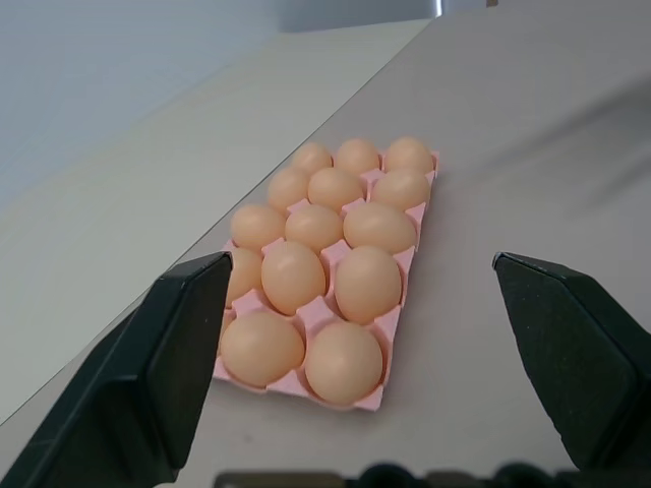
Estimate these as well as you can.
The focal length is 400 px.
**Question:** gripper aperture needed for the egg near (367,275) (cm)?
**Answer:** I'd estimate 3.5 cm.

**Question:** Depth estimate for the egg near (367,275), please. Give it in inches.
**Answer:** 8.3 in, roughly.

